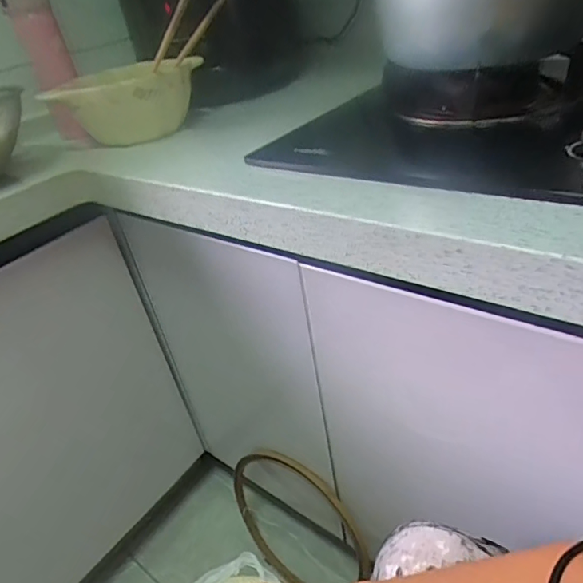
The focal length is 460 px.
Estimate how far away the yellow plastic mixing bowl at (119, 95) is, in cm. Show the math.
Edges: (36, 99), (203, 60)
True size ≈ 24.1 cm
Size in the image = √((203 − 36)² + (99 − 60)²) = 171 px
Distance from the camera = focal length × true size / size in the image = 460 × 24.1 / 171 = 64.8 cm
